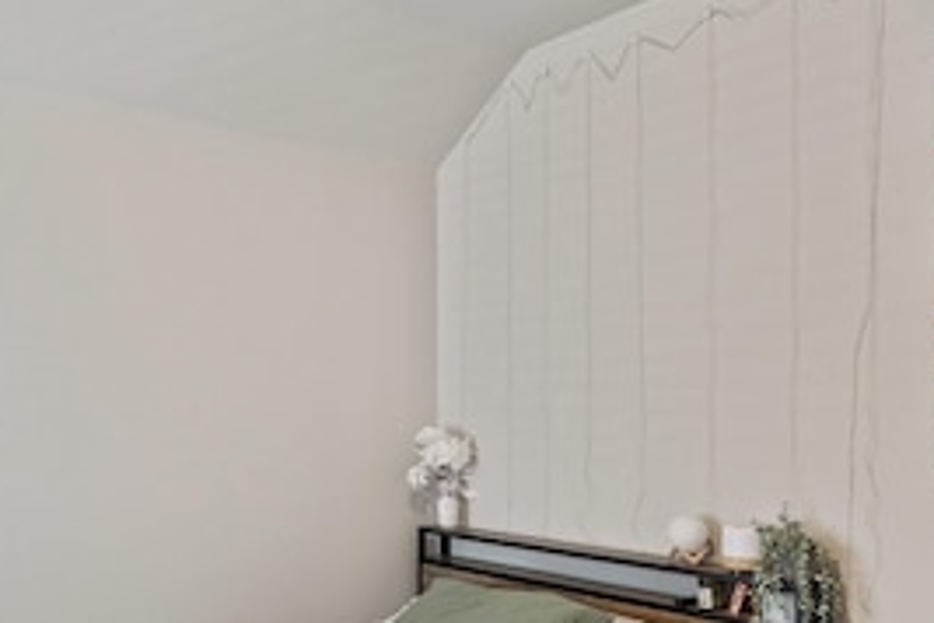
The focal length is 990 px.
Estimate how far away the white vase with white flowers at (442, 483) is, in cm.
369.9
